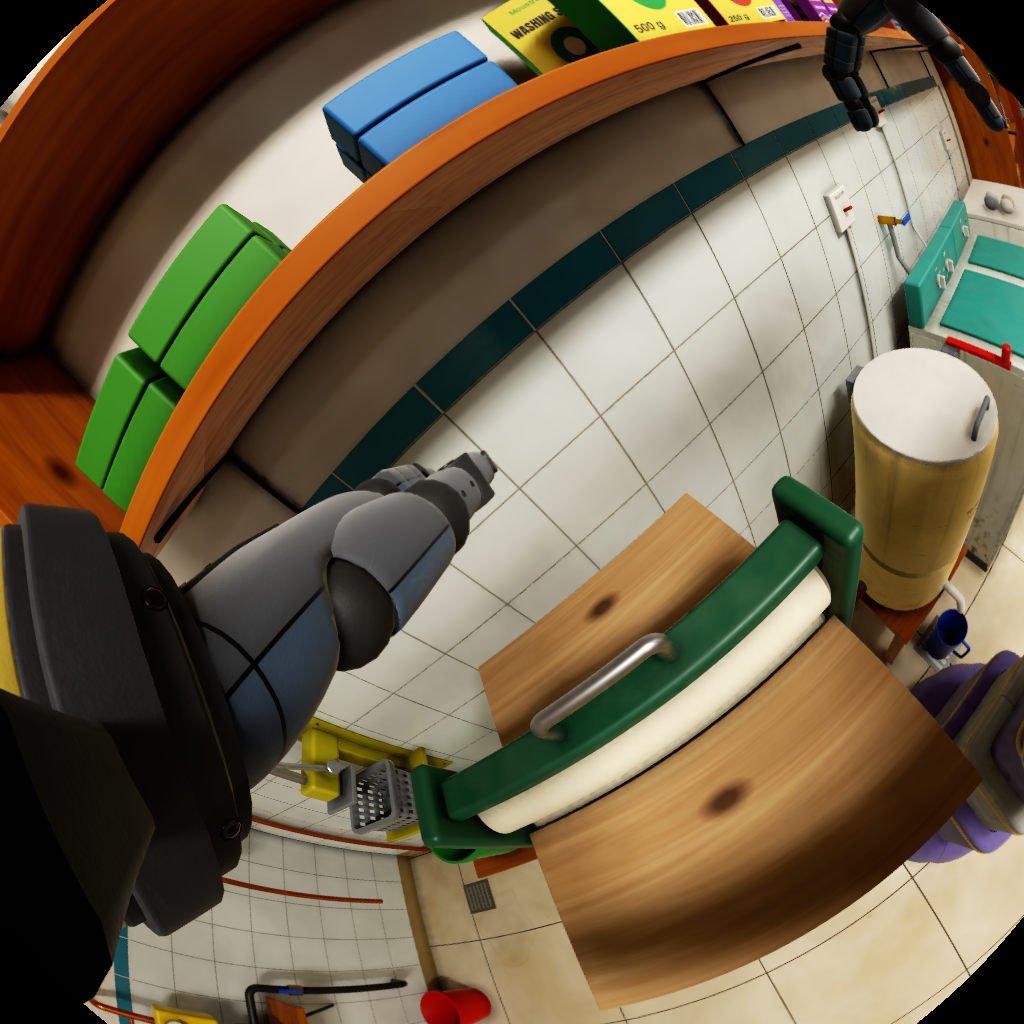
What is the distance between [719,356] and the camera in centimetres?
52.8

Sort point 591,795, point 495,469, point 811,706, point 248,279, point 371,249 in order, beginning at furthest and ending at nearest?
point 591,795
point 811,706
point 371,249
point 248,279
point 495,469

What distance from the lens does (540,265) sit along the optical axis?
1.327 feet

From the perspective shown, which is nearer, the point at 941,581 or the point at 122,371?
the point at 122,371

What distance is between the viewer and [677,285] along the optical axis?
1.490ft

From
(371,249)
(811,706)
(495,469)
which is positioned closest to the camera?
(495,469)

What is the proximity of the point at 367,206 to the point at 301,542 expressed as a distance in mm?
194

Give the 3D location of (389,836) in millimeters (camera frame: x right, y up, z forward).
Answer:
(-291, -771, 679)

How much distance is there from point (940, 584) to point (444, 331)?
47.25 inches

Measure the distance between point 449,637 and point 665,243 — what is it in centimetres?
70.3

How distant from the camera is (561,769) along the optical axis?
0.972 ft

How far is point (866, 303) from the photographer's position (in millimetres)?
539

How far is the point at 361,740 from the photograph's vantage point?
74.5 cm

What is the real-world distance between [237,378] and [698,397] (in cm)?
59.7

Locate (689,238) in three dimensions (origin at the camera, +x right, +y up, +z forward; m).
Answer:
(0.250, 0.385, 0.421)

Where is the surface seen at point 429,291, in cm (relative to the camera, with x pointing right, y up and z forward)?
(-9.3, 24.8, 38.9)

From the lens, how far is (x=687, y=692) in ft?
0.98

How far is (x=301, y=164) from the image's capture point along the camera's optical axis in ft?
0.87

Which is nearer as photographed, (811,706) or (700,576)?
(811,706)

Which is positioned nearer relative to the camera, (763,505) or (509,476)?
(509,476)

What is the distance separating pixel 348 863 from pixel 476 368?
1.98 m

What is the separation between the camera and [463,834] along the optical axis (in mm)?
311

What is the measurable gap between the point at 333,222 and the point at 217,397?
0.12 metres
